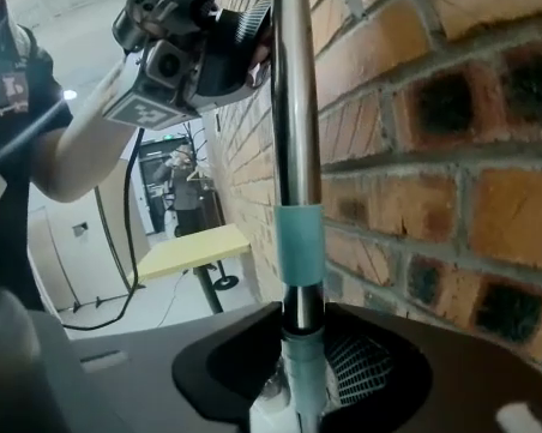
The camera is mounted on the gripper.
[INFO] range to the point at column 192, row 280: 264.0 centimeters
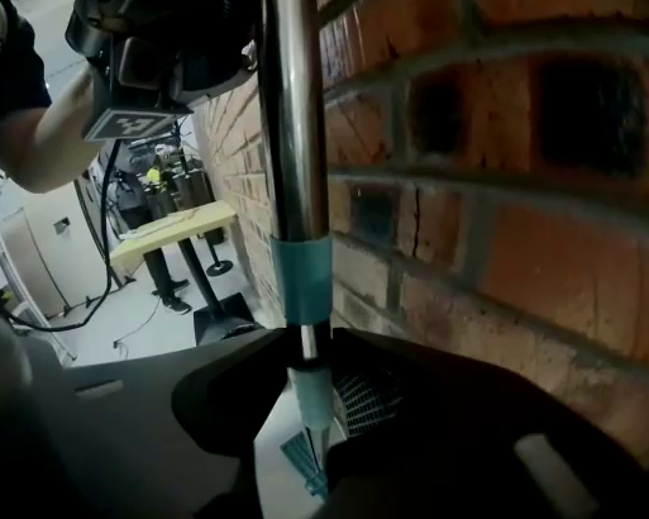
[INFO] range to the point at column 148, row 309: 155.4 centimeters
